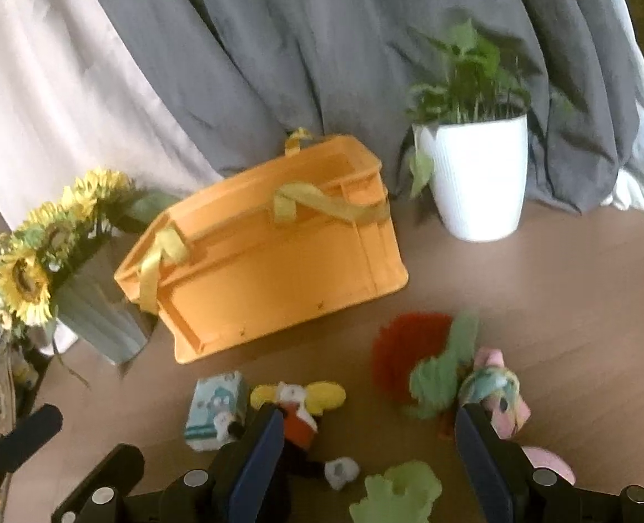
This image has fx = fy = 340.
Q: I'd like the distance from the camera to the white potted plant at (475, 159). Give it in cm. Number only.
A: 32.7
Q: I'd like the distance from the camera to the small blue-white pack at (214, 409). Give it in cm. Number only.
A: 27.3
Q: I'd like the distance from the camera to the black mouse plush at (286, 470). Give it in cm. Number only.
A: 20.3
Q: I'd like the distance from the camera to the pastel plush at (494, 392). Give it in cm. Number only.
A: 18.3
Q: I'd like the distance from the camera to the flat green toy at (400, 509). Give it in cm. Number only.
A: 15.2
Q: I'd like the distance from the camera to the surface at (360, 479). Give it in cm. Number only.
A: 20.5
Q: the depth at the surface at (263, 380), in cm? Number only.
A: 32.2
